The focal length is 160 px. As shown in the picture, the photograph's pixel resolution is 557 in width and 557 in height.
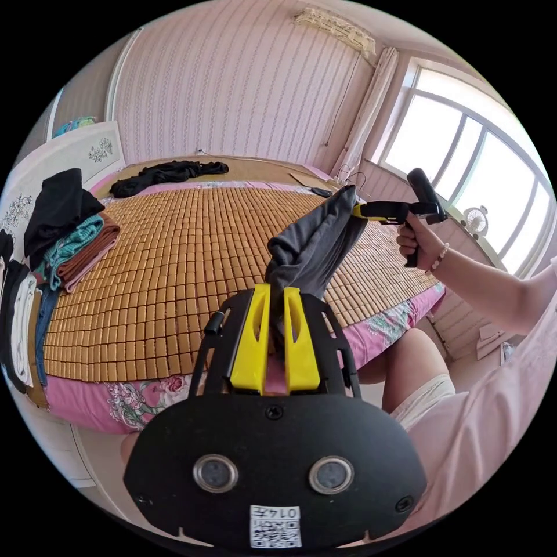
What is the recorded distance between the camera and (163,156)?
1.220 metres

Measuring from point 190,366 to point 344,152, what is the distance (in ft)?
9.339

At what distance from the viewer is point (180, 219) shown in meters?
0.566

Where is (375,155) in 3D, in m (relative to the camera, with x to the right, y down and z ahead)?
(1.354, -1.828, 1.647)

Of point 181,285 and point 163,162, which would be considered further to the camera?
point 163,162

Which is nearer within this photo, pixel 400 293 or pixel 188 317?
pixel 188 317

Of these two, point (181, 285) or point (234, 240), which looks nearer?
point (181, 285)

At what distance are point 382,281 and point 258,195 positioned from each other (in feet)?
2.565

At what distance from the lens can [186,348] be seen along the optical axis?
11.79 inches

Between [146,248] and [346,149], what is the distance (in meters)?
2.698

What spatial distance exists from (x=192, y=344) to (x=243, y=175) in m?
1.243

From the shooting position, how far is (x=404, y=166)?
1458mm

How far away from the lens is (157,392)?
0.228 metres

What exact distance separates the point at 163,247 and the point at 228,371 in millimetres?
565

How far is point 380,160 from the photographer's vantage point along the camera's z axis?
1690 millimetres

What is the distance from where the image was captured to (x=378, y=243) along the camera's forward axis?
85.7cm

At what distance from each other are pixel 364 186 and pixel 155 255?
8.360 ft

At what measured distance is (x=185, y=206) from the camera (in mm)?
637

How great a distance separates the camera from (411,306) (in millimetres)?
582

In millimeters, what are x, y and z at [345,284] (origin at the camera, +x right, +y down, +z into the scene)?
(228, 0, 546)

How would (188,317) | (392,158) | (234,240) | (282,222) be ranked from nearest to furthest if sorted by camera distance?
1. (188,317)
2. (234,240)
3. (282,222)
4. (392,158)

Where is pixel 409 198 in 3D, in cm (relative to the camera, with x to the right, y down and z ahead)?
(155.7, -102.4, 143.2)

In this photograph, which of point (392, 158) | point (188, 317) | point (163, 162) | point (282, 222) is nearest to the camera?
point (188, 317)
